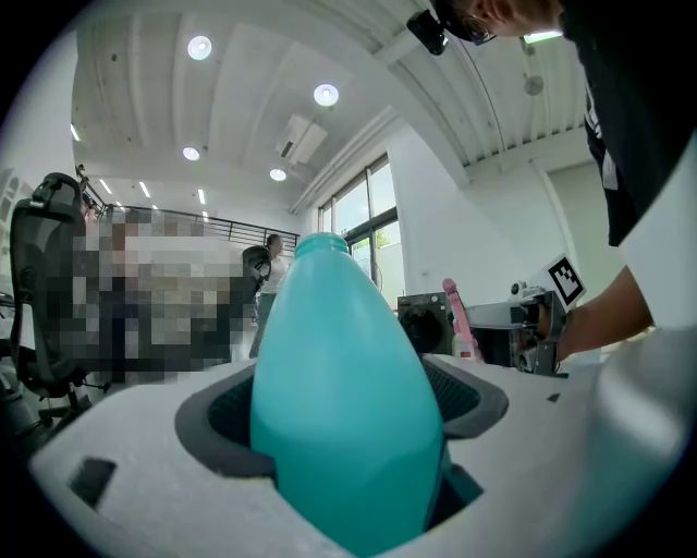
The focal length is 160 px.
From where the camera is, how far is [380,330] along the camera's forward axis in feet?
0.238

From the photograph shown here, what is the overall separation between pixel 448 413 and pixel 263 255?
3.315 feet

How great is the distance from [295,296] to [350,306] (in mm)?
29

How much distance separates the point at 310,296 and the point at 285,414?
5.2 centimetres

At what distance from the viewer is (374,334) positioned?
0.070 m

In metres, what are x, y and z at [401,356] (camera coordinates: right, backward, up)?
(0.023, -0.067, -0.035)

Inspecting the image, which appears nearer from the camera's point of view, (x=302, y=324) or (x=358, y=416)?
(x=358, y=416)

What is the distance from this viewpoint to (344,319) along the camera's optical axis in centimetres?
7.1

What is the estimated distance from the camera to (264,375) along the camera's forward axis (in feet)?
0.209

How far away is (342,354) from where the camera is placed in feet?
0.203

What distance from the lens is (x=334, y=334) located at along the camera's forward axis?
2.64 inches

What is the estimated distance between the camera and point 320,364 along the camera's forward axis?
59 mm

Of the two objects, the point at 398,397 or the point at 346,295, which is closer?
the point at 398,397

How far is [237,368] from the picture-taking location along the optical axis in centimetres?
6.9

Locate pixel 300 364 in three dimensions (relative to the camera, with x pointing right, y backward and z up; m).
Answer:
(-0.019, -0.060, -0.035)

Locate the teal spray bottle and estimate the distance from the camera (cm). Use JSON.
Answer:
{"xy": [342, 414], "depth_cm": 4.9}

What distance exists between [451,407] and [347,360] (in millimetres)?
61
